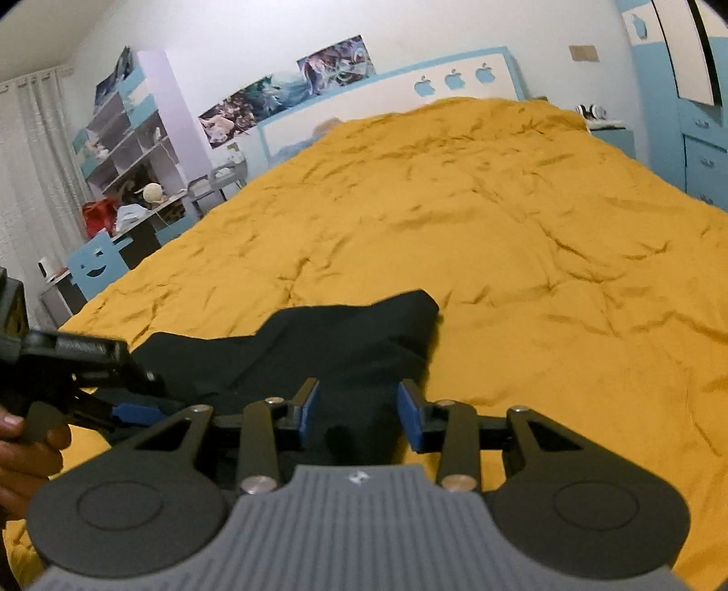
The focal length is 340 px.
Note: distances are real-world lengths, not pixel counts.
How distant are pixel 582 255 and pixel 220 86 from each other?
2371mm

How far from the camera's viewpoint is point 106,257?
1652mm

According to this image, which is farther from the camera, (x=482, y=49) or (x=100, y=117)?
(x=100, y=117)

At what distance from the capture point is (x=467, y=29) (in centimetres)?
128.3

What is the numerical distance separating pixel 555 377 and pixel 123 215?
2.718m

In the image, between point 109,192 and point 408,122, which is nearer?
point 408,122

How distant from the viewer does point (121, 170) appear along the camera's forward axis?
210.0 centimetres

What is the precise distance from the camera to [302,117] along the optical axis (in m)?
1.788

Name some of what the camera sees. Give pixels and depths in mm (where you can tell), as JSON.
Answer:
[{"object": "black pants", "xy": [346, 346]}, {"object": "yellow bedspread", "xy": [501, 218], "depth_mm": 399}]

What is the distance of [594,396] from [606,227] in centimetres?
25.1

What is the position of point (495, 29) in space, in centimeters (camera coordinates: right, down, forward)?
(70.7, -146.3, 123.6)

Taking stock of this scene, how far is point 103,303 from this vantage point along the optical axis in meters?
0.756

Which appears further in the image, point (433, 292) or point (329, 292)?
point (329, 292)

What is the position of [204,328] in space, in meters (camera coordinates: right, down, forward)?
(-0.218, 0.028, 0.444)

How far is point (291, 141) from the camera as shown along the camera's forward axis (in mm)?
1876

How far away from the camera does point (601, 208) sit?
0.341 m

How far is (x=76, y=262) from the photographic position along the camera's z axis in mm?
1511

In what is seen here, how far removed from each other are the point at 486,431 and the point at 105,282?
7.393 ft
